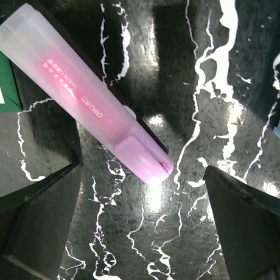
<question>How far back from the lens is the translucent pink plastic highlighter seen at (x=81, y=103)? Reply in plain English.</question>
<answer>Roughly 115 mm.</answer>
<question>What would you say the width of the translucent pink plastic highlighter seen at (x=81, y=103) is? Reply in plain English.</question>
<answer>About 23 mm.</answer>
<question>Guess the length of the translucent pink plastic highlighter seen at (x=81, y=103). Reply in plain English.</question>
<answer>Looks like 113 mm.</answer>
